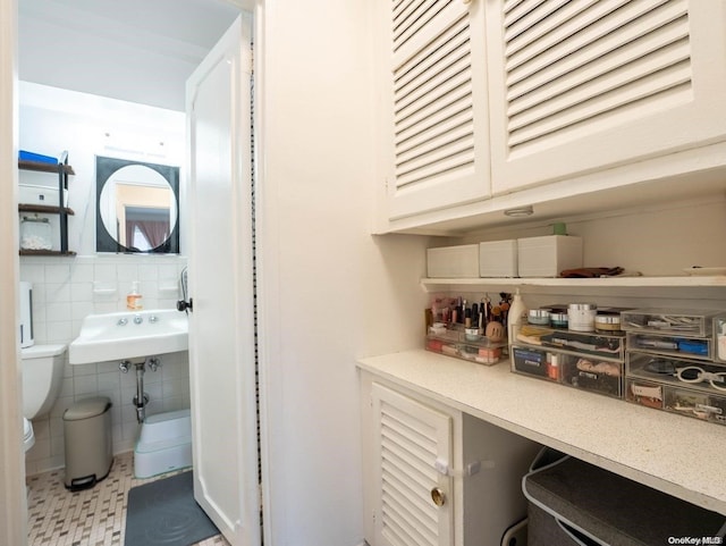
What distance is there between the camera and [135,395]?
213cm

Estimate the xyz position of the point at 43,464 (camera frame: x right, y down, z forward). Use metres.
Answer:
(-1.82, 1.10, 1.90)

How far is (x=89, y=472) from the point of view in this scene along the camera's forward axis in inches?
70.1

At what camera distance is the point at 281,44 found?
1132 mm

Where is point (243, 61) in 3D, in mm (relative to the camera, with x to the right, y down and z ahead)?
(-433, -763, 1203)

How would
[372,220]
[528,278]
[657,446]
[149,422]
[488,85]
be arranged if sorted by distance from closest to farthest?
[657,446] < [488,85] < [528,278] < [372,220] < [149,422]

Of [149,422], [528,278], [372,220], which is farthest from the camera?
[149,422]

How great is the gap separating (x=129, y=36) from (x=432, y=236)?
5.34 feet

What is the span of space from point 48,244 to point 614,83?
263cm

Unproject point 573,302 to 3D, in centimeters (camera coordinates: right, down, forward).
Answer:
(73, 10, 115)

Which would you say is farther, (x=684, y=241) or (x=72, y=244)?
(x=72, y=244)

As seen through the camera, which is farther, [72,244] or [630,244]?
[72,244]

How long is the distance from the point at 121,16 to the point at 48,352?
5.41ft

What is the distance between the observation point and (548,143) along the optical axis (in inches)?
31.5

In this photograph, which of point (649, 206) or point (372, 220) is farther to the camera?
point (372, 220)

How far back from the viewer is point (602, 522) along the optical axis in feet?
2.44

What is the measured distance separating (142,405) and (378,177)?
1.99 meters

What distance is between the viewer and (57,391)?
186 centimetres

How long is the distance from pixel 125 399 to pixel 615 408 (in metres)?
2.55

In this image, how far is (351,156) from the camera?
4.18 ft

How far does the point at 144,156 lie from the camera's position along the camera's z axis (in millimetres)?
2240

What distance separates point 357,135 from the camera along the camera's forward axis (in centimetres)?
129

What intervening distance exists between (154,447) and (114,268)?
111 cm
